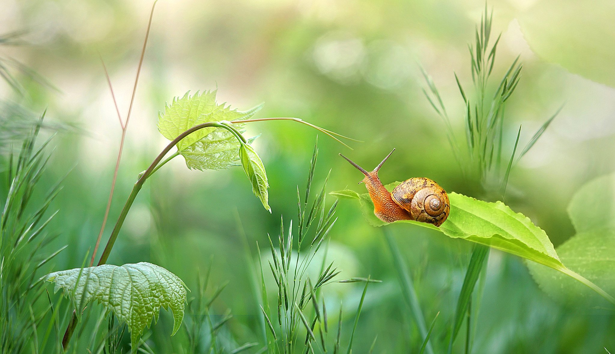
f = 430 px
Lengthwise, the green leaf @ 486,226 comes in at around 0.07 m.
